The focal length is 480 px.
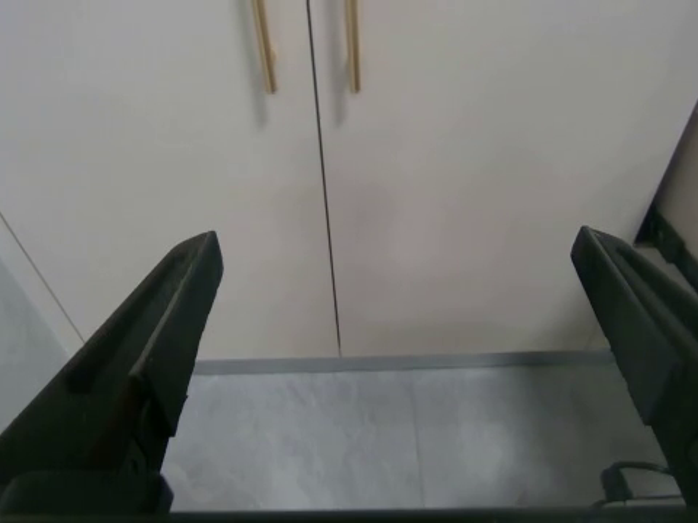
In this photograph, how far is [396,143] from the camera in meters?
0.522

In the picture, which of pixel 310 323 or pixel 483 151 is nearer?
pixel 483 151

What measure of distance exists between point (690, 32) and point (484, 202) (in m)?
0.257

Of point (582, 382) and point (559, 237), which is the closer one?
point (559, 237)

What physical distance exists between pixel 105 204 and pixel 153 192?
64 millimetres

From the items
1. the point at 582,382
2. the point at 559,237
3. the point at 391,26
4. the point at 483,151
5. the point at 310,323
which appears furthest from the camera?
the point at 582,382

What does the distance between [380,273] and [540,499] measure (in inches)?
16.44

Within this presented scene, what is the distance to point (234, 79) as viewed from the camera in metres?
0.476

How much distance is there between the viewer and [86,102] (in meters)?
0.492

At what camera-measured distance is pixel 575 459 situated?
0.729 m

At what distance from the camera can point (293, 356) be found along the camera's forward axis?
762 millimetres

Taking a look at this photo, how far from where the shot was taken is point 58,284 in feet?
2.158

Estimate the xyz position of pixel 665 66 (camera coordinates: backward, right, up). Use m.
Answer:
(-0.465, 0.318, 0.197)

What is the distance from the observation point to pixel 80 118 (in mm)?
504

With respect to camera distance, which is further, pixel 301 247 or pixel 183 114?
pixel 301 247

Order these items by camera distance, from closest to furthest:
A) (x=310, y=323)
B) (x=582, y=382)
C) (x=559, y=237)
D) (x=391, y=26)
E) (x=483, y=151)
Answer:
(x=391, y=26)
(x=483, y=151)
(x=559, y=237)
(x=310, y=323)
(x=582, y=382)

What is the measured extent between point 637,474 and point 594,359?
0.686 feet

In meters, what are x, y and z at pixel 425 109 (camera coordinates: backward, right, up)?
(-0.496, 0.079, 0.159)

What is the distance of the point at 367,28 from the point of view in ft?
1.456

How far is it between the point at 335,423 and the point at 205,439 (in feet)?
0.701

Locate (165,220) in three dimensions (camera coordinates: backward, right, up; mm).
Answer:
(-589, -227, 51)

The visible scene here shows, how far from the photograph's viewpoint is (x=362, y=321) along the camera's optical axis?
712 millimetres

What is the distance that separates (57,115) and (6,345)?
331 mm
